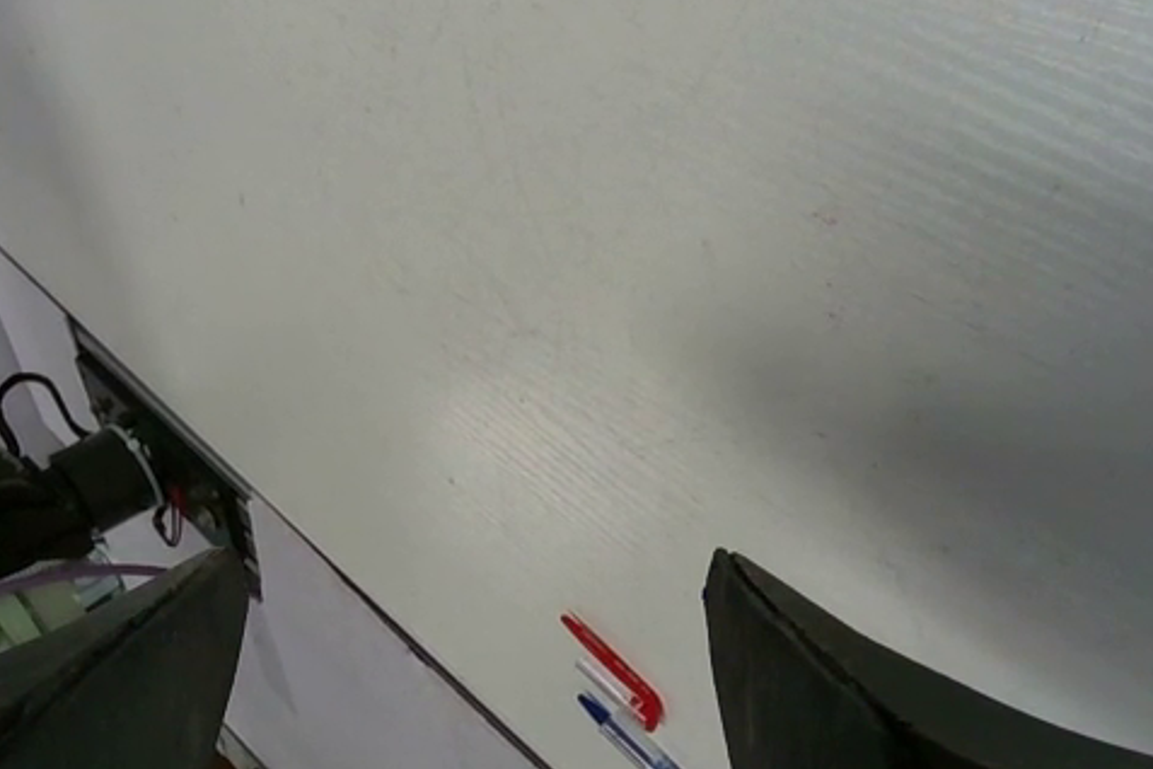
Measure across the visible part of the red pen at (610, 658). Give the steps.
Real size ≈ 4.5 cm
Edges: (580, 620), (659, 721)
Apparent size = √((659 - 580)² + (721 - 620)²) = 128 px
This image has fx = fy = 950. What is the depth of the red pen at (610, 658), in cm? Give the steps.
Depth = focal length × real size / apparent size = 950 × 4.5 / 128 = 33.4 cm
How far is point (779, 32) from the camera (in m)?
0.183
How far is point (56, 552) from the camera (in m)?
0.591
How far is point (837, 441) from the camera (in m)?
0.220
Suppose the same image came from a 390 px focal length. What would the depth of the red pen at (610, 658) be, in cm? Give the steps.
Depth = focal length × real size / apparent size = 390 × 4.5 / 128 = 13.7 cm
